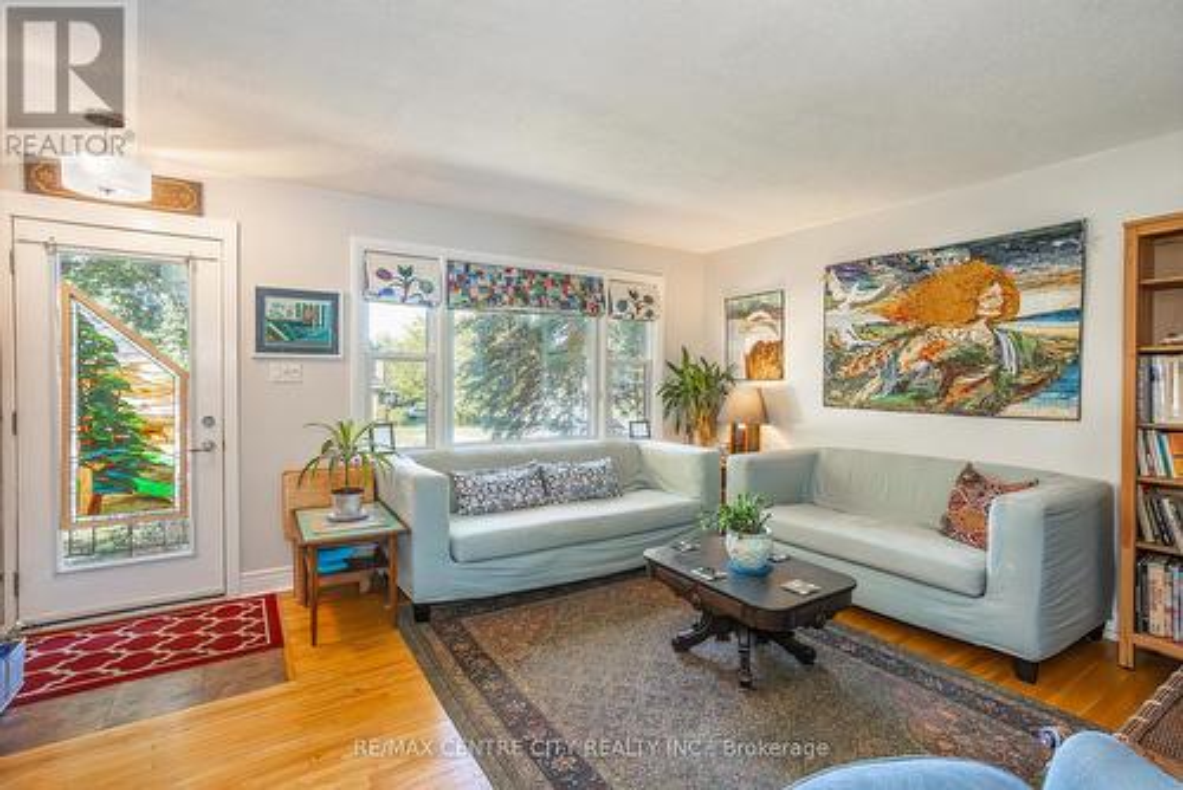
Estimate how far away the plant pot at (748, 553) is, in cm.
228.9
